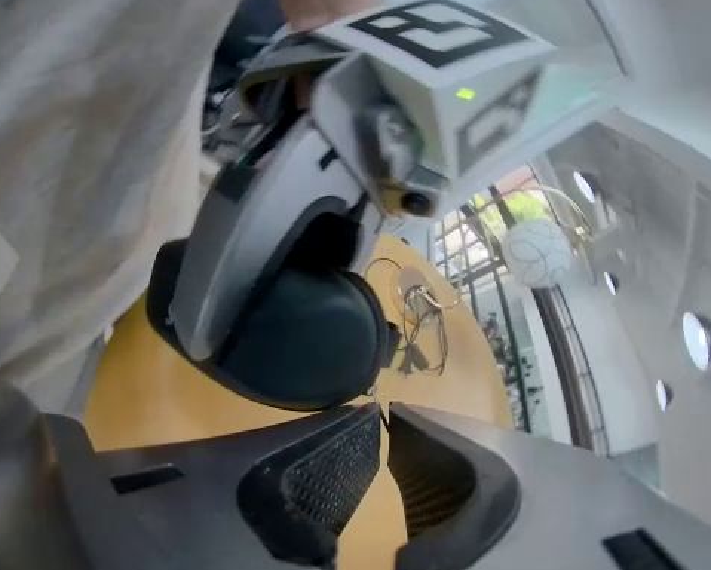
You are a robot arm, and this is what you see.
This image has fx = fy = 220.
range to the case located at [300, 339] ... 0.101 metres
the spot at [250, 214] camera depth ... 0.083 metres
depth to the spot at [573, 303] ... 3.856 metres
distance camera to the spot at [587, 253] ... 3.303 metres
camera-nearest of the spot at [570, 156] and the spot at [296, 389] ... The spot at [296, 389]
